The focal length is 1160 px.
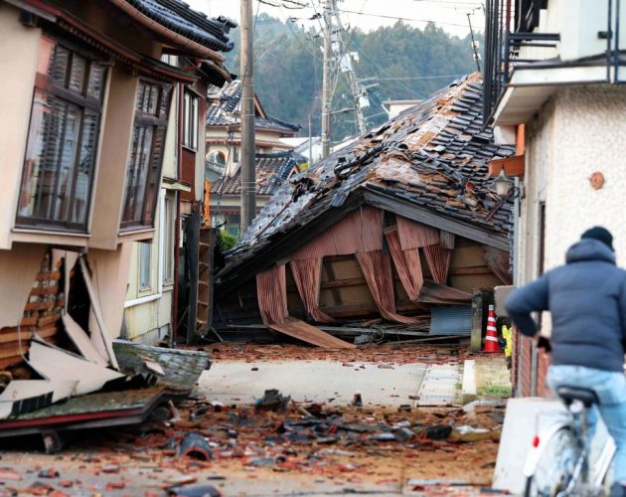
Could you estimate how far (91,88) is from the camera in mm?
11961

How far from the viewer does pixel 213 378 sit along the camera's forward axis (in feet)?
58.4

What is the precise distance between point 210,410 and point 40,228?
3.46 metres

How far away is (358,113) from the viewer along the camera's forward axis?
61.0 meters

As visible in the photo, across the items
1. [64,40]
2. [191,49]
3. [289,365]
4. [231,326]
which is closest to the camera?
[64,40]

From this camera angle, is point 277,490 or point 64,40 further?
point 64,40

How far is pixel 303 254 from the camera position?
24.9m

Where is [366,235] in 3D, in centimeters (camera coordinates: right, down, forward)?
(112, -28, 2456)

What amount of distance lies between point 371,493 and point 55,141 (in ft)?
15.6

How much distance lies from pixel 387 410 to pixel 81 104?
5.24 meters

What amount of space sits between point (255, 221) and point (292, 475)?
2297cm

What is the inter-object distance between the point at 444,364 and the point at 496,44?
8.92 m

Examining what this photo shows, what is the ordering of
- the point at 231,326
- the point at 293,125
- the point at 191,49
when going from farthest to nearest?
the point at 293,125
the point at 231,326
the point at 191,49

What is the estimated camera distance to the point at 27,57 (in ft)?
33.7

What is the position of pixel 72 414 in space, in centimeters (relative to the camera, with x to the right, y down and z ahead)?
(-214, 148, 1030)

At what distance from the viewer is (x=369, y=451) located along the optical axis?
10.7 meters

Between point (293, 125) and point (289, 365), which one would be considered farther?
point (293, 125)

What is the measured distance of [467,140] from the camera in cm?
2798

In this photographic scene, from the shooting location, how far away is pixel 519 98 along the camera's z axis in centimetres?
1071

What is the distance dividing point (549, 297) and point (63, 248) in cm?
631

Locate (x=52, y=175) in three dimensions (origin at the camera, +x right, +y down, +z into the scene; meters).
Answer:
(-2.52, -0.70, 11.21)

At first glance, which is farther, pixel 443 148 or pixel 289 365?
pixel 443 148

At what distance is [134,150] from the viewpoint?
540 inches
